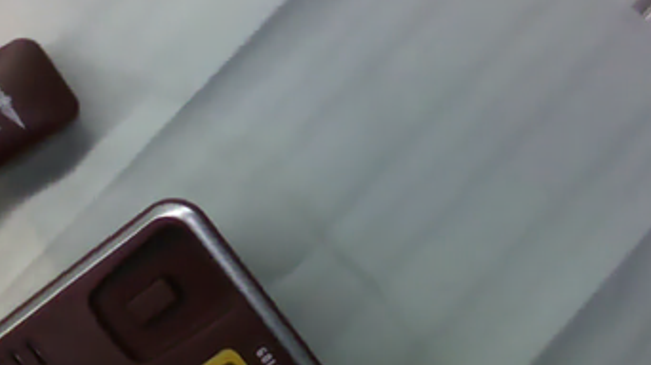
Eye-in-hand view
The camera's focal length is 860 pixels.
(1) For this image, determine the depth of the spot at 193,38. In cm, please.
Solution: It's about 42.5 cm away.
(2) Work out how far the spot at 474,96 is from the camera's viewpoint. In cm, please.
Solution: Estimated at 45.0 cm.
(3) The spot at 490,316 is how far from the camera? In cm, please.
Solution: Approximately 45.3 cm.
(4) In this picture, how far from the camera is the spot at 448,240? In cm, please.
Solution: 44.9 cm, roughly.
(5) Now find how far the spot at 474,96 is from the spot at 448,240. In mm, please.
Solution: The distance is about 75 mm.
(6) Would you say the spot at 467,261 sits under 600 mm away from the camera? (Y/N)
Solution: Y
